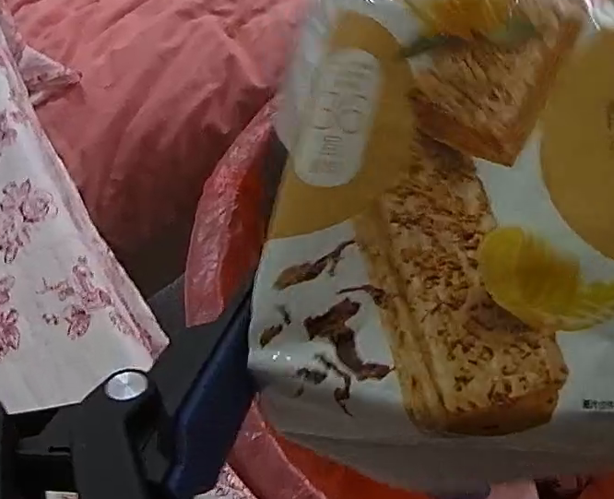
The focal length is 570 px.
How far is pixel (259,24) from where the picture was taken? (in centimetres) Digits only.
68.8

Work out which of pixel (43,284) and pixel (302,363) is closer to the camera.
pixel (302,363)

Find the distance between pixel (43,284) and pixel (302,363). (in centimetres) Digits only.
14.8

What is the distance between the camera and pixel (326,276)? (in centimetres) Digits only.
9.9

How far is it from pixel (326,276) over to pixel (525,113)? (in centimetres) Digits only.
4.8

Report the depth value at pixel (82,79). (in centimetres) Digits only.
63.6

Check: pixel (525,113) nearer than 6cm to camera? Reply YES or NO.
NO

